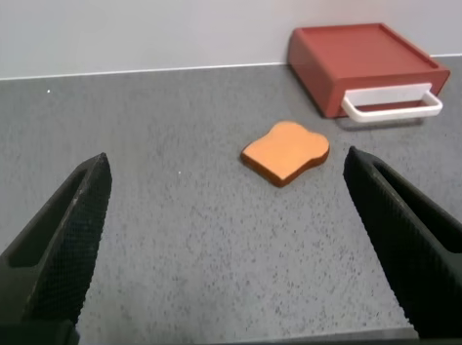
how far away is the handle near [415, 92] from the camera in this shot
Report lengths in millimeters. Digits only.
520

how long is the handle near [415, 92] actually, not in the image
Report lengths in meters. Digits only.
0.156

